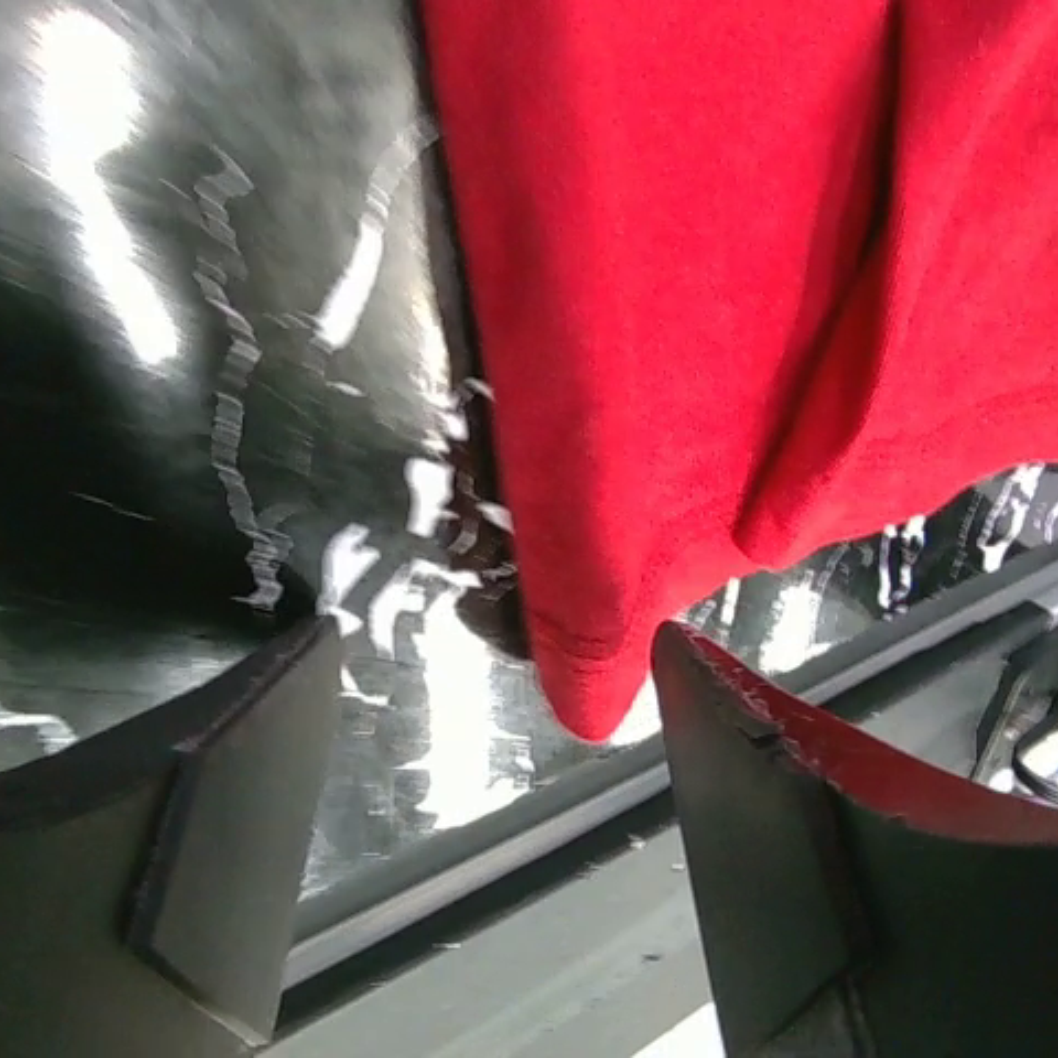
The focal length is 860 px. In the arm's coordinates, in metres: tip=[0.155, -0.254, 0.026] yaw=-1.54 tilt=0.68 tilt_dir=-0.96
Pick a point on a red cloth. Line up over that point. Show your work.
Red cloth: pixel (801, 258)
Where the gripper would land: (437, 597)
Gap right in the picture ~ 0.074 m
Gap up in the picture ~ 0.057 m
Picture right, in the arm's axes = (cos(yaw), sin(yaw)) = (cos(-1.54), sin(-1.54)) = (0.031, -1.000)
Picture up, in the arm's axes = (-sin(yaw), cos(yaw)) = (1.000, 0.031)
Move = gap right * picture right + gap up * picture up = 0.074 * (0.031, -1.000) + 0.057 * (1.000, 0.031) = (0.059, -0.072) m
Goal = tip + move = (0.155, -0.254) + (0.059, -0.072) = (0.214, -0.326) m
Length of the move = sqrt(0.059**2 + (-0.072)**2) = 0.093 m
Lined up already (within 0.02 m)? 0.093 >= 0.02, so no
